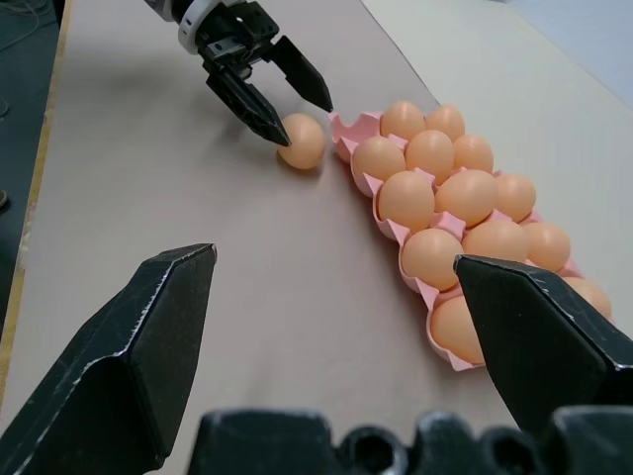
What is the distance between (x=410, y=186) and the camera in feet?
0.87

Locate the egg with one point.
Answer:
[302,140]

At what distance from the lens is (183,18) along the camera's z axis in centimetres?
28.9

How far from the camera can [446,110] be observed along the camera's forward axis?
0.36m

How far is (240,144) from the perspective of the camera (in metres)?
0.32

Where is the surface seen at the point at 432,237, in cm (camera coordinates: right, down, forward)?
(7.5, 0.0, 24.5)

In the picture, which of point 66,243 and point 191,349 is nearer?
point 191,349

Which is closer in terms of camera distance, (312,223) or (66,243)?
(66,243)

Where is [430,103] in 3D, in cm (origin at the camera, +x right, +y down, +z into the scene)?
(13.7, -15.4, 45.1)

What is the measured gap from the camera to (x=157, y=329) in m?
0.07

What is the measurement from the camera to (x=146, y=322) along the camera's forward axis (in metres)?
0.06

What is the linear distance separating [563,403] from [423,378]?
0.17 m

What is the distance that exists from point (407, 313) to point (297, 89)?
0.22 m

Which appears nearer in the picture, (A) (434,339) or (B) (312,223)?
(A) (434,339)

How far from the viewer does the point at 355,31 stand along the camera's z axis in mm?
535

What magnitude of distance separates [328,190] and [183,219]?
4.57 inches

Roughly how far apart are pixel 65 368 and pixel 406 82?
1.594 feet

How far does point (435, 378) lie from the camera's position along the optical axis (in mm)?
230
